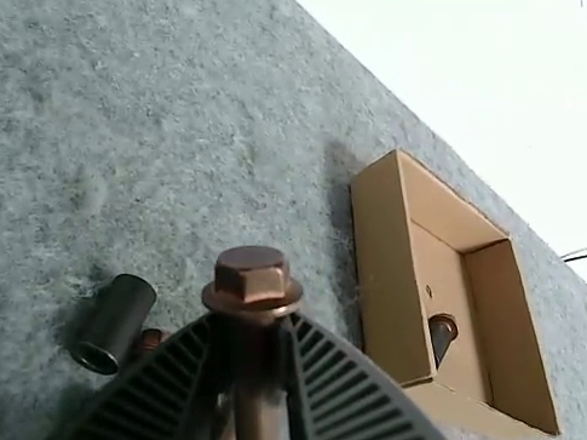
<question>At what distance from the camera does the spot at pixel (383, 16) appear?
(A) 141 inches
(B) 71 inches
(C) 18 inches
(D) 35 inches</question>
<answer>C</answer>
<question>How much distance separates the camera from the spot at pixel (518, 83)?
(A) 93 inches
(B) 56 inches
(C) 20 inches
(D) 33 inches</question>
<answer>C</answer>
<question>The spot at pixel (251, 398) closer than 3 inches to the lens?
(A) No
(B) Yes</question>
<answer>A</answer>
<question>Distance of the copper bolt at (253, 285) from the lens?
(A) 4 inches
(B) 8 inches</question>
<answer>A</answer>
<question>Looking at this photo, is the spot at pixel (118, 90) farther from the camera than the spot at pixel (253, 418)?
(A) Yes
(B) No</question>
<answer>A</answer>
